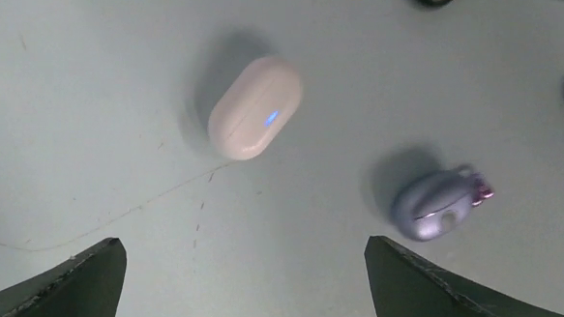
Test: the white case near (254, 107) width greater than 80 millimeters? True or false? False.
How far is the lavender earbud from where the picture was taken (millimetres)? 333
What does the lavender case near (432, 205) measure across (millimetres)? 46
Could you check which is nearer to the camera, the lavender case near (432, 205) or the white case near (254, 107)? white case
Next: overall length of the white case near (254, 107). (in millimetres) 66
